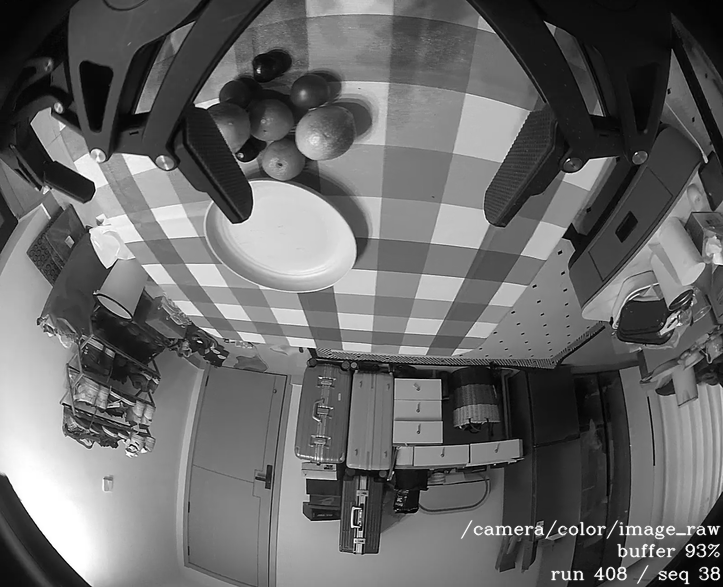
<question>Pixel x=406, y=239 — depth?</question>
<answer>33.9 cm</answer>
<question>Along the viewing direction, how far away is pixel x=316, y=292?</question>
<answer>45.6 cm</answer>
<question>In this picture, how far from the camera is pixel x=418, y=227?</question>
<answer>32.0 cm</answer>
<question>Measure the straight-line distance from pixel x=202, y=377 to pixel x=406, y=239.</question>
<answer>274.1 cm</answer>
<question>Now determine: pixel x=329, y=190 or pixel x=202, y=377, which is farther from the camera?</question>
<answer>pixel x=202, y=377</answer>
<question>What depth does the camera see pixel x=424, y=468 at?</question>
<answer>156.7 cm</answer>
